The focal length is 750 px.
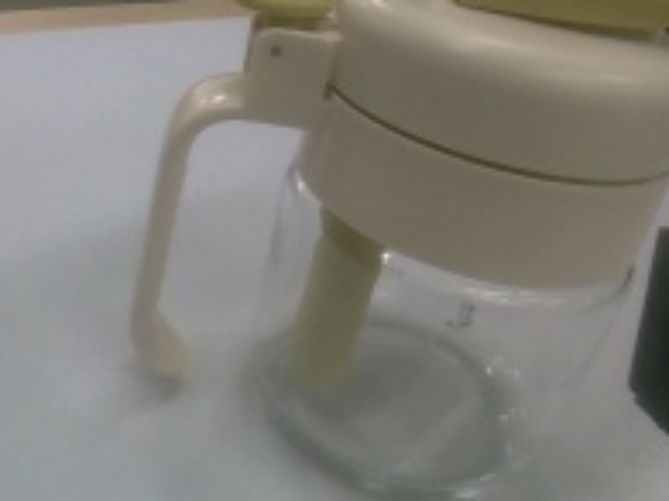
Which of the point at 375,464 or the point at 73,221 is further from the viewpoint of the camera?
the point at 73,221

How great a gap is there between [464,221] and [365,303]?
0.031 metres

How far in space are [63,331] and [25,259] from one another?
3.9 centimetres

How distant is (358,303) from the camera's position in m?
0.170

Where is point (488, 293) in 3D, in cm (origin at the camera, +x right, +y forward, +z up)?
(3.1, 16.2, -0.9)

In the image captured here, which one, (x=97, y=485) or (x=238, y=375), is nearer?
(x=97, y=485)

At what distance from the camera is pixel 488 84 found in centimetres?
14.0

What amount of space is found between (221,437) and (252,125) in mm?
207

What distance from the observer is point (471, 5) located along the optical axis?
15.5 centimetres

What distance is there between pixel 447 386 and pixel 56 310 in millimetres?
120

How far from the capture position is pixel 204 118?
0.534ft

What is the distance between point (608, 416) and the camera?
0.813 ft

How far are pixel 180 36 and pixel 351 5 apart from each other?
0.332 metres

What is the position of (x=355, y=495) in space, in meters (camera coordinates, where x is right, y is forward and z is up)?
(0.004, 0.195, -0.062)

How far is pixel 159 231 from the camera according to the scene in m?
0.179

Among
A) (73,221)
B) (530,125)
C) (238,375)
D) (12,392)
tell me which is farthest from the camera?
(73,221)

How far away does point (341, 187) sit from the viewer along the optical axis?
6.37 inches

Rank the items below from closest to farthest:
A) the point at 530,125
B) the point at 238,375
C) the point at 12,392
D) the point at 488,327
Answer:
the point at 530,125 → the point at 488,327 → the point at 12,392 → the point at 238,375

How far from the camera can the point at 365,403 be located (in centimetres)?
18.4

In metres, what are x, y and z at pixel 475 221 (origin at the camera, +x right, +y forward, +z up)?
(0.027, 0.151, 0.006)

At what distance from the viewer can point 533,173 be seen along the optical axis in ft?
0.478

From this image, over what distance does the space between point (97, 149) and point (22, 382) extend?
0.144m

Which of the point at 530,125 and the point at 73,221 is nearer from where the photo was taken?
the point at 530,125
